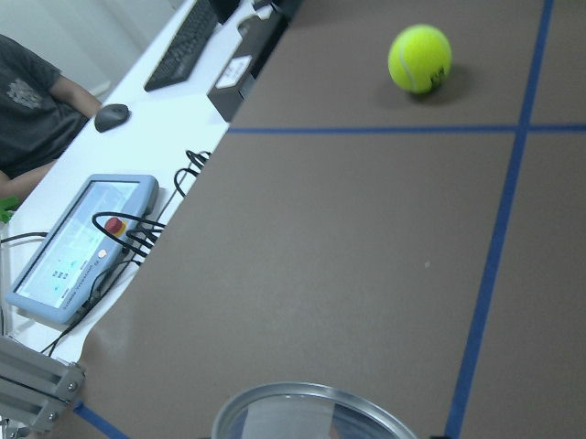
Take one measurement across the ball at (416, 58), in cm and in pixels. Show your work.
Physical span: about 7.5 cm
Endpoints: (388, 58), (450, 58)
Apparent span = 450 - 388 = 62 px
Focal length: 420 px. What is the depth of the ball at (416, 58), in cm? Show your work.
Depth = focal length * physical span / apparent span = 420 * 7.5 / 62 = 50.8 cm
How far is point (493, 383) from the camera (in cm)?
31.4
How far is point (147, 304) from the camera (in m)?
0.513
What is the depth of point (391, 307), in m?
0.384
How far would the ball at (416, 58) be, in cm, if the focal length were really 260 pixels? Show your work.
Depth = focal length * physical span / apparent span = 260 * 7.5 / 62 = 31.5 cm
